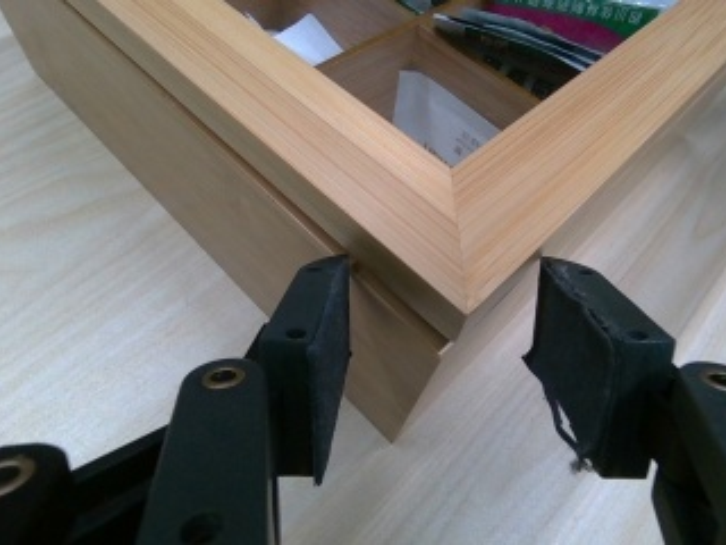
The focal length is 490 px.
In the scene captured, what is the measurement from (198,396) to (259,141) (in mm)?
46

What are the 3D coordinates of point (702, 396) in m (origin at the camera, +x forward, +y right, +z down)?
(0.059, 0.044, 0.016)

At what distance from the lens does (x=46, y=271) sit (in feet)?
0.598

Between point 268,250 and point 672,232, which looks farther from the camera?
point 672,232

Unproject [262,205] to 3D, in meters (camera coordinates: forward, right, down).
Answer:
(0.106, -0.021, -0.014)

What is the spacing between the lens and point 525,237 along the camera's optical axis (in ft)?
0.271

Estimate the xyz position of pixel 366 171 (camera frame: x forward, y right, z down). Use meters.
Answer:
(0.087, 0.001, -0.018)

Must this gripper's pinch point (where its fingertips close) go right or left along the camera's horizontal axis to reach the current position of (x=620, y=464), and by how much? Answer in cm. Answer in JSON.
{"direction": "right", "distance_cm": 2.1}

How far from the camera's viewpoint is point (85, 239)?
0.190m

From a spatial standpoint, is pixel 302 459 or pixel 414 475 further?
pixel 414 475

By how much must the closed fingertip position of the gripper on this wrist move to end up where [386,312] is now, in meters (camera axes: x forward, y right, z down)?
(-0.022, -0.015, 0.000)

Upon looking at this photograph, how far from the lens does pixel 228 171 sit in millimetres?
113

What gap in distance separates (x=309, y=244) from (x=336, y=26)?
0.118 metres

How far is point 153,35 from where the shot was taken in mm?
103

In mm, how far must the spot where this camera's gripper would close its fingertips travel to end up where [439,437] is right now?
67

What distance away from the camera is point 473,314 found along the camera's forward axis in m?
0.078

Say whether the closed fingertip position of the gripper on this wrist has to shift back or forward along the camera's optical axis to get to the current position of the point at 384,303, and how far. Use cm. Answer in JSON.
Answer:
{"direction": "back", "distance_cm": 2.3}

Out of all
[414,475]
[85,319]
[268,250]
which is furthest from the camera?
[85,319]

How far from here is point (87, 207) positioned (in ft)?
0.649

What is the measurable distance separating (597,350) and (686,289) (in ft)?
0.533

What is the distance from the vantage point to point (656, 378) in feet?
0.223

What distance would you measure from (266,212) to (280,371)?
4.5cm

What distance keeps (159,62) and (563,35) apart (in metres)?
0.131

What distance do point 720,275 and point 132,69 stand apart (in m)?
0.233

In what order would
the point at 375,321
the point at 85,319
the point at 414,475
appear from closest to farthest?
the point at 375,321 < the point at 414,475 < the point at 85,319

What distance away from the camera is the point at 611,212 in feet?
0.681
